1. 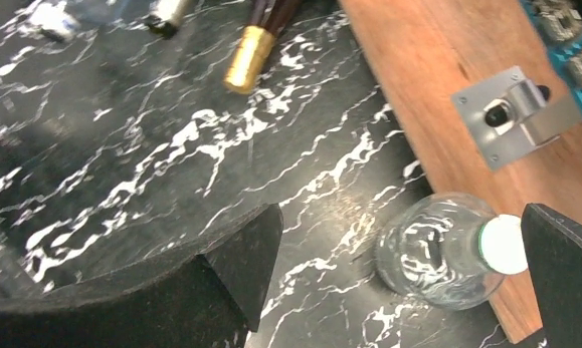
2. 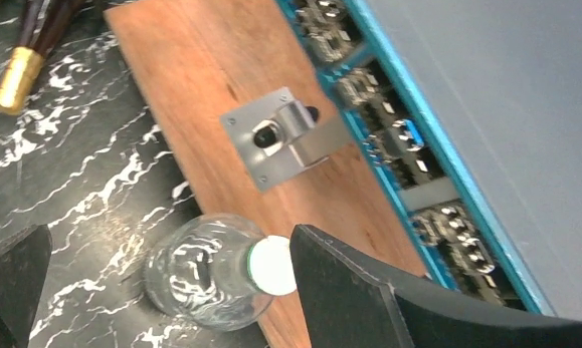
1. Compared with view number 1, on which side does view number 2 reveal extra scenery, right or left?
Right.
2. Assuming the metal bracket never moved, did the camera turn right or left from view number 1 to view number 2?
Right.
